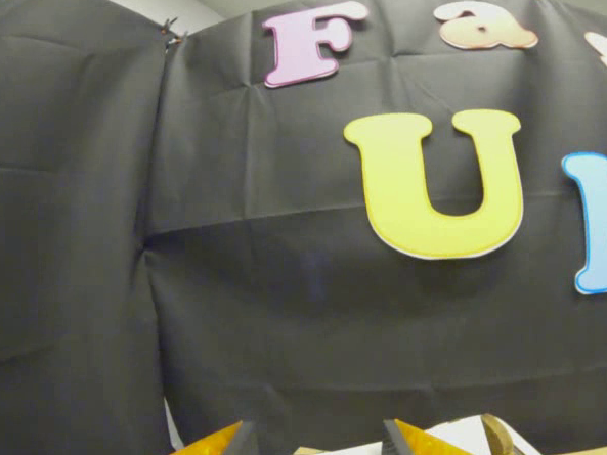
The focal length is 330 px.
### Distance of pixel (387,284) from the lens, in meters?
0.584

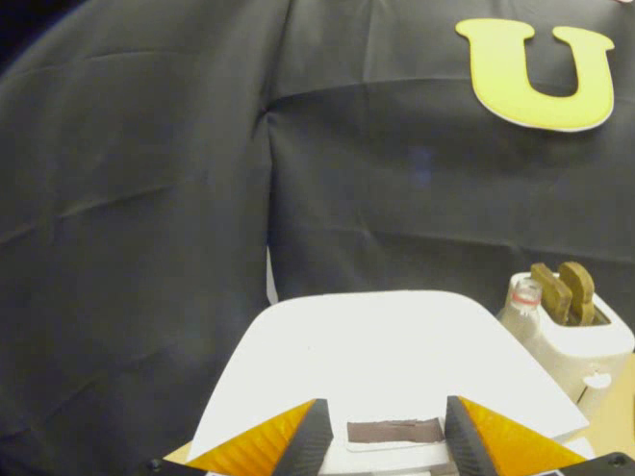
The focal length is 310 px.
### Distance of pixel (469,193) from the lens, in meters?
0.569

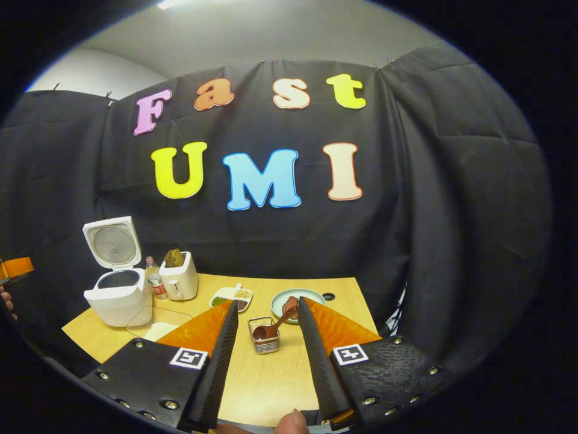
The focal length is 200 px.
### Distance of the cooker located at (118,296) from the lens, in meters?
0.361

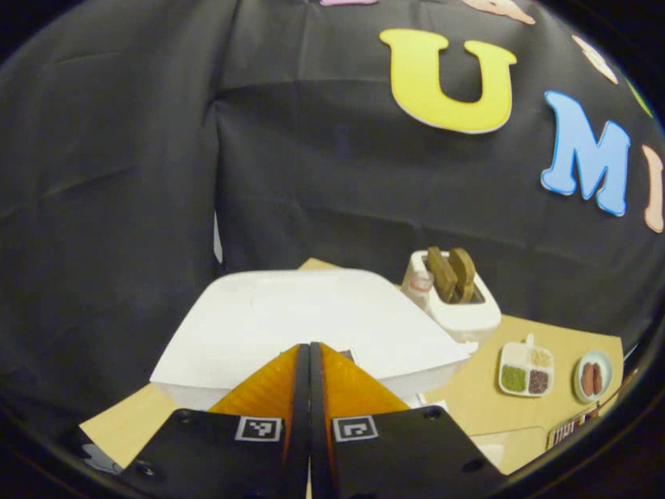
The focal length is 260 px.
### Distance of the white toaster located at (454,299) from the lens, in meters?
0.406

